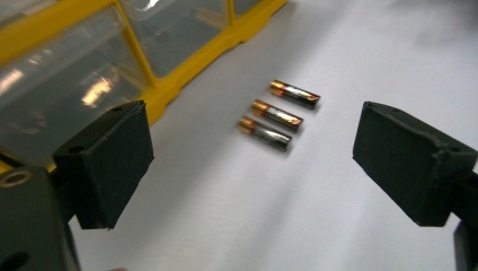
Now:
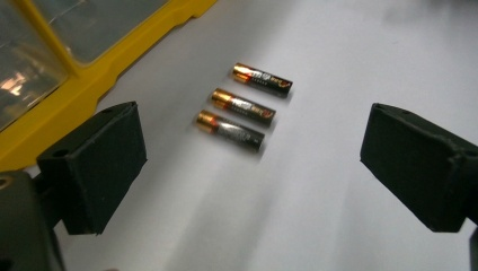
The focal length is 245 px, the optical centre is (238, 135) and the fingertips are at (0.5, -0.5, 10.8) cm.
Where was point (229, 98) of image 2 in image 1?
[265, 108]
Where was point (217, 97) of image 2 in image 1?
[255, 106]
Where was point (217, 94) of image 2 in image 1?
[255, 104]
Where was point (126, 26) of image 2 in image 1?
[190, 50]
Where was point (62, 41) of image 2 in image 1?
[146, 61]
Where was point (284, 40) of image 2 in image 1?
[317, 61]
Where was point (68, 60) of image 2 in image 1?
[149, 74]
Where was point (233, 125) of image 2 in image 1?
[267, 129]
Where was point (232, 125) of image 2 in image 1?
[265, 128]
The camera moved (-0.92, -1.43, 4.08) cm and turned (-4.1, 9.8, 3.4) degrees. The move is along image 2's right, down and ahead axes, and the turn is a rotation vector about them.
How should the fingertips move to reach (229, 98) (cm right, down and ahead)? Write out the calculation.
In image 1: (265, 108)
Lens distortion: small
With the camera's turn undone = (265, 108) rotated by (4.1, -9.8, -3.4) degrees = (221, 90)
Shift in x = 221 - 229 = -8 px, too small to triangulate
Estimated depth ≈ 18.4 cm
Right of the camera = (x - centre x) * depth / focal length = (229 - 238) * 18.4 / 245 = -0.7 cm
Down from the camera = (y - centre y) * depth / focal length = (98 - 135) * 18.4 / 245 = -2.8 cm
From the fingertips = (right, down, depth) - fingertips = (-0.7, -2.8, 18.4) - (0.5, -0.5, 10.8) = (-1.2, -2.3, 7.6) cm
Would the fingertips close on that exact spot? no
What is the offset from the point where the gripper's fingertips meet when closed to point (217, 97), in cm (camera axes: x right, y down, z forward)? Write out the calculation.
In image 1: (255, 106)
Lens distortion: small
With the camera's turn undone = (255, 106) rotated by (4.1, -9.8, -3.4) degrees = (211, 88)
Shift in y = 88 - 97 = -9 px, too small to triangulate
Estimated depth ≈ 18.6 cm
Right of the camera = (x - centre x) * depth / focal length = (217 - 238) * 18.6 / 245 = -1.6 cm
Down from the camera = (y - centre y) * depth / focal length = (97 - 135) * 18.6 / 245 = -2.9 cm
From the fingertips = (right, down, depth) - fingertips = (-1.6, -2.9, 18.6) - (0.5, -0.5, 10.8) = (-2.1, -2.4, 7.8) cm
Would the fingertips close on that exact spot? no
